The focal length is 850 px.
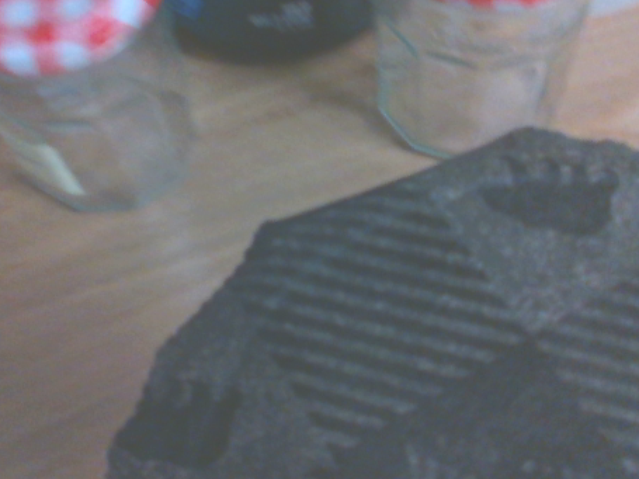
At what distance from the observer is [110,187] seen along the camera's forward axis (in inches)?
12.62

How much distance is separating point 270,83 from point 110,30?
0.401 ft

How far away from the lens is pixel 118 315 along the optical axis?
0.314m

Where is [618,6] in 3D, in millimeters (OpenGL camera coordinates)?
(132, 103, -384)

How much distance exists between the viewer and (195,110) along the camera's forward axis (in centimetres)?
36.1

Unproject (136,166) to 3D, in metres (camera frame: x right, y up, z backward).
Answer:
(-0.069, 0.027, -0.316)

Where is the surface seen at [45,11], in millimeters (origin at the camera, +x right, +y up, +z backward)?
(-82, 68, -251)

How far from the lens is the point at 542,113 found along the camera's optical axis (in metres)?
0.322

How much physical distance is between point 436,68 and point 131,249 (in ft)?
0.439

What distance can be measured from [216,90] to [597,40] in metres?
0.167

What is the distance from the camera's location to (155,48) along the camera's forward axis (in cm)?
28.4

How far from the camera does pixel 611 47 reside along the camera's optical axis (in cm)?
37.5

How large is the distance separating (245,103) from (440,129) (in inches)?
3.47

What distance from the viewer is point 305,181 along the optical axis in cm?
34.1

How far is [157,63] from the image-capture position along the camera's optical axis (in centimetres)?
29.1

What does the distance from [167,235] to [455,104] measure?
0.395ft

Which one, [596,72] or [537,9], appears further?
[596,72]

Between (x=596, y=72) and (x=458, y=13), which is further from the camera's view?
(x=596, y=72)

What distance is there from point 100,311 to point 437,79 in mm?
149

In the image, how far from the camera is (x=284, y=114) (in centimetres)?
36.0
